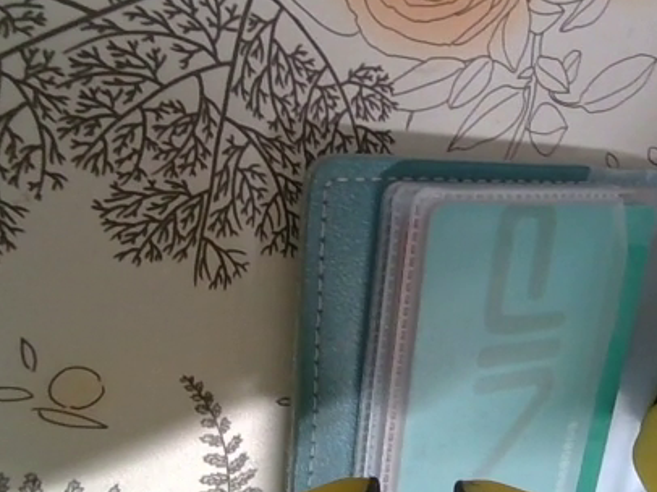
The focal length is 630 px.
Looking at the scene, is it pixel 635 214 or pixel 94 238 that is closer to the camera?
pixel 94 238

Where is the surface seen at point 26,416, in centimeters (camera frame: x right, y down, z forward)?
(-4.4, 2.5, 9.7)

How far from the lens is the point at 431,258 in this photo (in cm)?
10.1

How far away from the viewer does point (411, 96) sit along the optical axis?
105mm

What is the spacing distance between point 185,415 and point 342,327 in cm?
2.9

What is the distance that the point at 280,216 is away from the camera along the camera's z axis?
103mm

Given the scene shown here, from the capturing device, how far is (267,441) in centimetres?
11.3

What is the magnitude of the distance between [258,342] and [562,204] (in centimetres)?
5.8

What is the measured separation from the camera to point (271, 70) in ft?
0.315

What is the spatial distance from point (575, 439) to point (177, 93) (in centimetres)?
10.1

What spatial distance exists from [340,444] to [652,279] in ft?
0.239

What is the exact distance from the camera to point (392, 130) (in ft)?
0.346

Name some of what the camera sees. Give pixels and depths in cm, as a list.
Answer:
- green card (515, 340): 11.2 cm

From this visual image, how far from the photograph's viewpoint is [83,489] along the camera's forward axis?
0.103 m

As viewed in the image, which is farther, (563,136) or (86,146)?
(563,136)

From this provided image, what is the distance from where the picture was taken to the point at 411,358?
0.345ft

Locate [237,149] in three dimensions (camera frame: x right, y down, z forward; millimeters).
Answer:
(-13, -14, 97)
